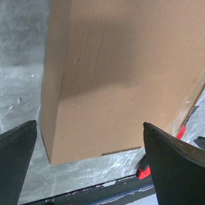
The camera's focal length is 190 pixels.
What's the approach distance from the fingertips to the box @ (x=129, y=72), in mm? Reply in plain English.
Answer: About 46 millimeters along the axis.
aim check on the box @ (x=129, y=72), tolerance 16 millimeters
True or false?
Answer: false
